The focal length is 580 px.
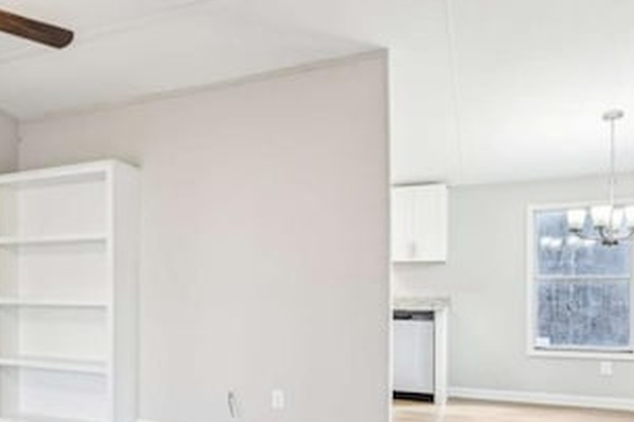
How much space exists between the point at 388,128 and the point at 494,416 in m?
3.06

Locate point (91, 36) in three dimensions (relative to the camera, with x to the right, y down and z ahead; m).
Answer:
(-1.43, -1.10, 3.61)

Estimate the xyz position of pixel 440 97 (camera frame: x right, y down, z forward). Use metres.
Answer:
(0.83, -0.79, 4.72)

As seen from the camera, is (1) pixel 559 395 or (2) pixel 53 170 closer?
(2) pixel 53 170

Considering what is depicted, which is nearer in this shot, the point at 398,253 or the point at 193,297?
the point at 193,297

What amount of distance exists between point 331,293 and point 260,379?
2.57ft

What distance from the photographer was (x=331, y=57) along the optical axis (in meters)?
4.05

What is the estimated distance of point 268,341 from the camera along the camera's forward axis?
13.0 feet

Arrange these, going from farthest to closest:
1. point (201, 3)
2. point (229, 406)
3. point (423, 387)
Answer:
point (423, 387)
point (229, 406)
point (201, 3)

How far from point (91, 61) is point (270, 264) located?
6.19 ft

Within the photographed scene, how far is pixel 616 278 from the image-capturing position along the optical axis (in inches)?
255

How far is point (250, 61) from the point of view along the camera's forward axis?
4.05 meters

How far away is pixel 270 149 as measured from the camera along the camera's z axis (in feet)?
13.6

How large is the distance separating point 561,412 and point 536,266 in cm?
151

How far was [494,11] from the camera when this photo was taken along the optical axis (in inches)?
141

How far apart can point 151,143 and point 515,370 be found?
4.46 m

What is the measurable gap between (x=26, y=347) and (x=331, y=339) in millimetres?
2609

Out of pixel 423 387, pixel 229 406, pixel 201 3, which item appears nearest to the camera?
pixel 201 3

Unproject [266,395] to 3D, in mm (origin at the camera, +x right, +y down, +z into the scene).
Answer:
(-349, 1288, 3921)

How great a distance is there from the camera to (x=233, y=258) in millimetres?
4117

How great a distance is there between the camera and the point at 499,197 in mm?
6756

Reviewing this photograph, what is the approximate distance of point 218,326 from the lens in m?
4.08
